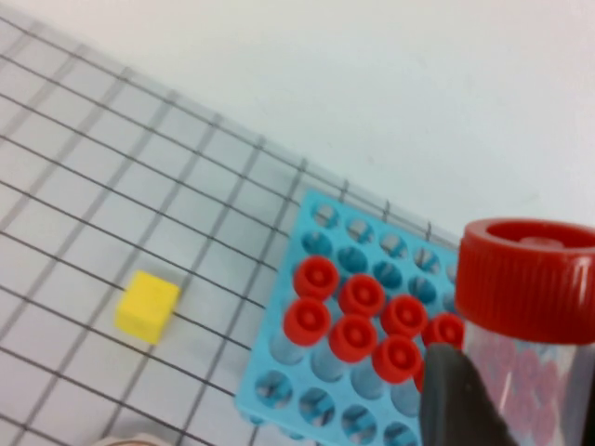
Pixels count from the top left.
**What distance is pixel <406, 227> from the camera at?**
approximately 57.1 centimetres

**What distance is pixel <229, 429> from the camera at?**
approximately 41.4 centimetres

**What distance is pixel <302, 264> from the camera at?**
approximately 41.4 centimetres

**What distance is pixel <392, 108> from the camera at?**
approximately 49.5 centimetres

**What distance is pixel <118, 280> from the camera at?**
approximately 44.4 centimetres

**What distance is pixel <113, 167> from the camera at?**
approximately 49.5 centimetres

